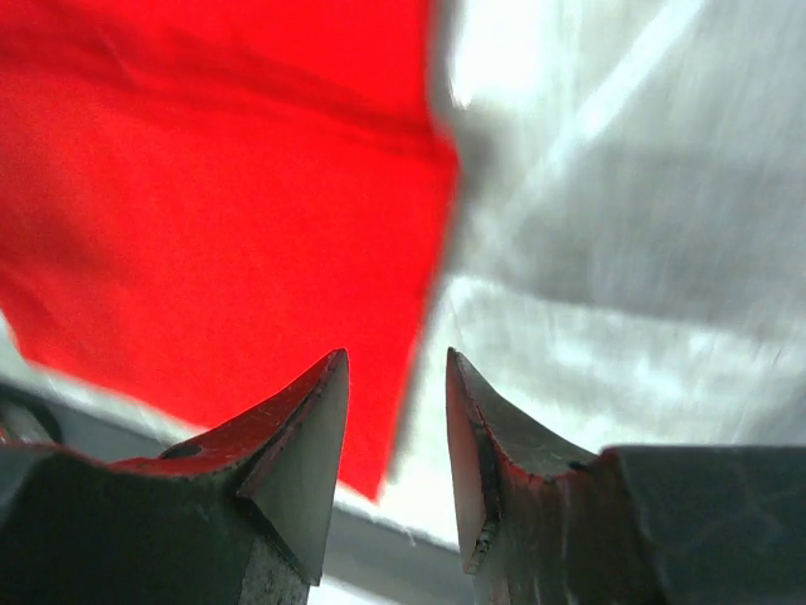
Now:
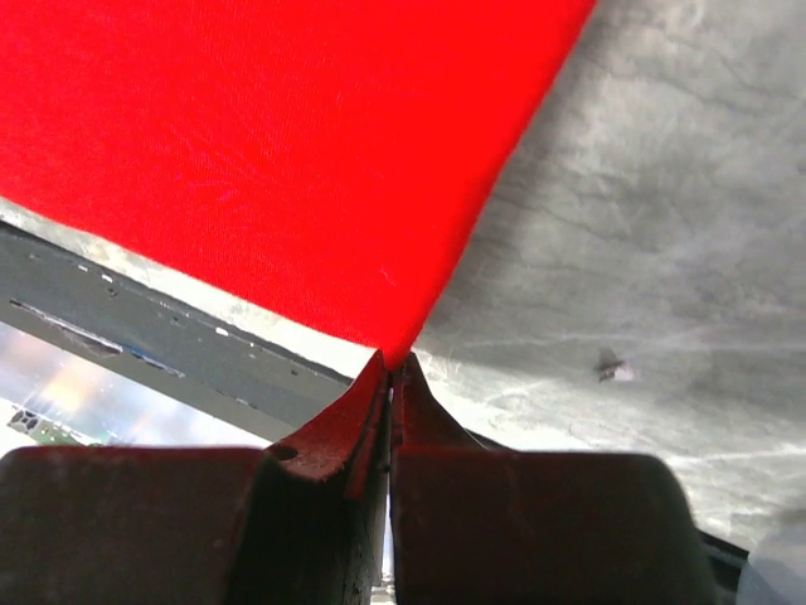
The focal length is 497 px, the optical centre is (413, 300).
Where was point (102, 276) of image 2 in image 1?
hidden
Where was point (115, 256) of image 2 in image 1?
hidden
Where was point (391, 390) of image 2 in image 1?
on the gripper
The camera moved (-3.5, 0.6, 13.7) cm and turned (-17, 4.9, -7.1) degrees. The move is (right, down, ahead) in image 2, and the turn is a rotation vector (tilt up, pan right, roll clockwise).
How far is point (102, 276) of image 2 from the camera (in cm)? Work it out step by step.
Same point in image 1: hidden, so can't triangulate
Depth by eye ~ 20.3 cm
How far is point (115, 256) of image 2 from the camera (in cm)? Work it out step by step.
Same point in image 1: hidden, so can't triangulate
Depth by eye ~ 18.4 cm
